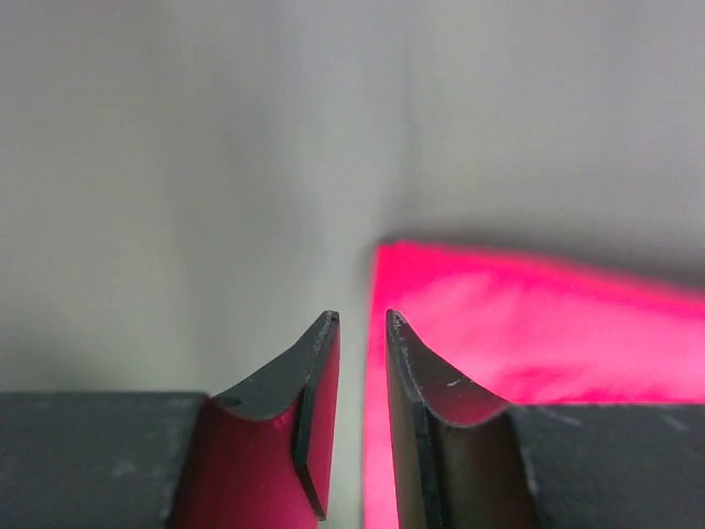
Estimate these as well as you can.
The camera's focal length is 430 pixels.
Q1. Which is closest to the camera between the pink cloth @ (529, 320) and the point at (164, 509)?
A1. point at (164, 509)

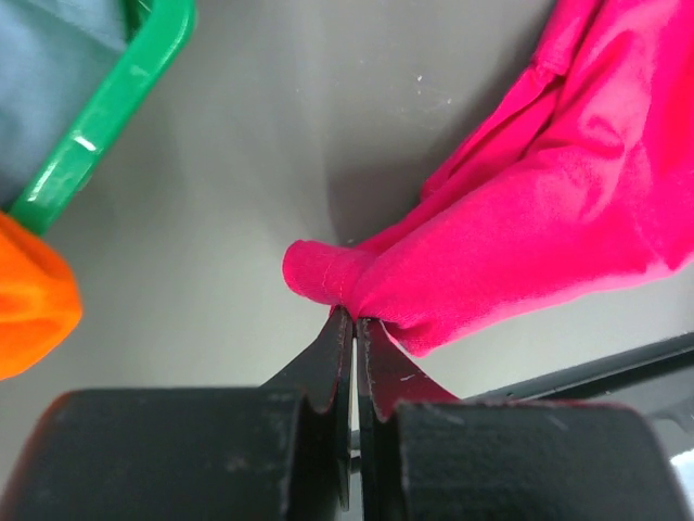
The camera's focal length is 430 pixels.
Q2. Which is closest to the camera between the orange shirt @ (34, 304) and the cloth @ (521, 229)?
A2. orange shirt

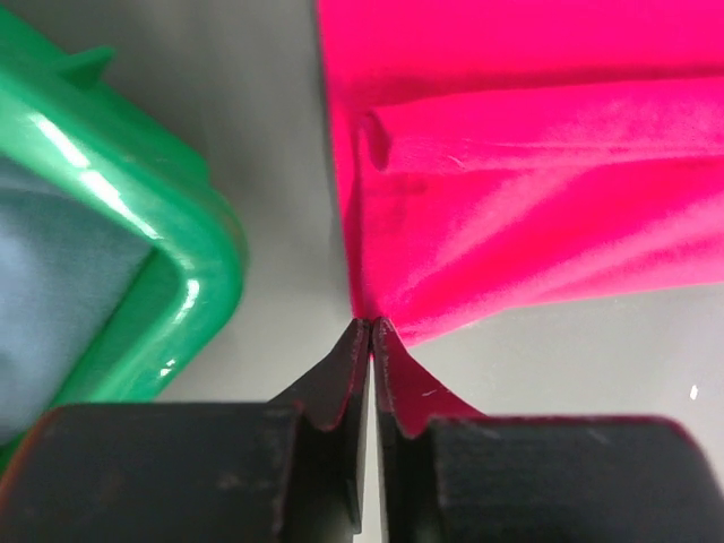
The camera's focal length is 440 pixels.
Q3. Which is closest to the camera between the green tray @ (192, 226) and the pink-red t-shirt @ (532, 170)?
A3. green tray

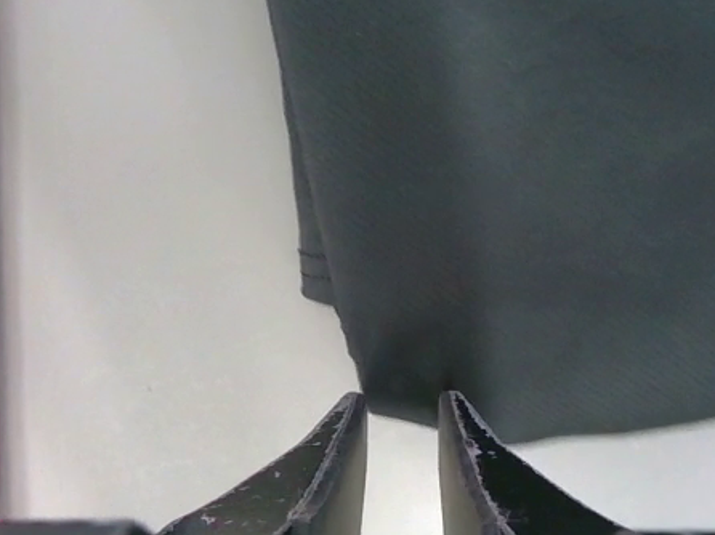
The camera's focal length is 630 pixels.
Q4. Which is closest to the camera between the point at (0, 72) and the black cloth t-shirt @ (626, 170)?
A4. black cloth t-shirt @ (626, 170)

